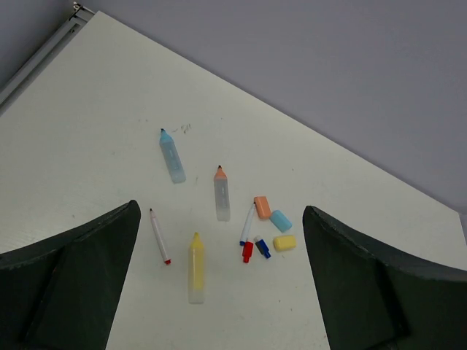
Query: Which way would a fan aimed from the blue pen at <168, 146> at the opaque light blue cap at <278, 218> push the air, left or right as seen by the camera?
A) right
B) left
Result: A) right
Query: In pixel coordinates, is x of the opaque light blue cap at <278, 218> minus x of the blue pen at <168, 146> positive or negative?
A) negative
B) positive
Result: B) positive
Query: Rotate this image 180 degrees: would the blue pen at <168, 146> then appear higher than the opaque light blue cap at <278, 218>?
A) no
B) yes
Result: A) no
